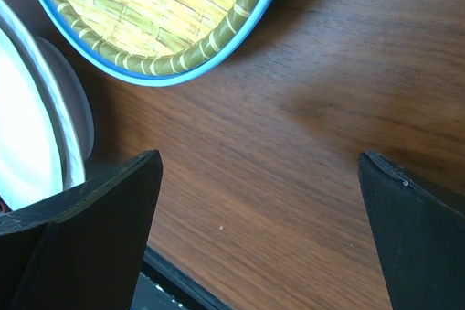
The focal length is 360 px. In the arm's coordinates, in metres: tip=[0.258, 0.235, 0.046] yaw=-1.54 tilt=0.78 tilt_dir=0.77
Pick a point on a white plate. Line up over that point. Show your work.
White plate: pixel (7, 129)
Where the gripper would land: (299, 130)
Offset right in the image ≈ -0.266 m
Offset up in the image ≈ -0.046 m
Image right, in the arm's axes = (cos(yaw), sin(yaw)) = (cos(-1.54), sin(-1.54)) = (0.031, -1.000)
Image up, in the arm's axes = (-sin(yaw), cos(yaw)) = (1.000, 0.031)
Move = offset right × image right + offset up × image up = -0.266 × (0.031, -1.000) + (-0.046) × (1.000, 0.031) = (-0.054, 0.265) m
Goal = tip + move = (0.258, 0.235) + (-0.054, 0.265) = (0.204, 0.500) m
Length of the move = √((-0.054)² + 0.265²) = 0.270 m
Lined up already (within 0.02 m)? 0.270 ≥ 0.02, so no
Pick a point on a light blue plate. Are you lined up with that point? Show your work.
Light blue plate: pixel (56, 16)
Where the gripper would land: (299, 130)
Offset right in the image ≈ -0.149 m
Offset up in the image ≈ 0.052 m
Image right, in the arm's axes = (cos(yaw), sin(yaw)) = (cos(-1.54), sin(-1.54)) = (0.031, -1.000)
Image up, in the arm's axes = (-sin(yaw), cos(yaw)) = (1.000, 0.031)
Move = offset right × image right + offset up × image up = -0.149 × (0.031, -1.000) + 0.052 × (1.000, 0.031) = (0.047, 0.151) m
Goal = tip + move = (0.258, 0.235) + (0.047, 0.151) = (0.305, 0.386) m
Length of the move = √(0.047² + 0.151²) = 0.158 m
Lined up (within 0.02 m)? 0.158 ≥ 0.02, so no
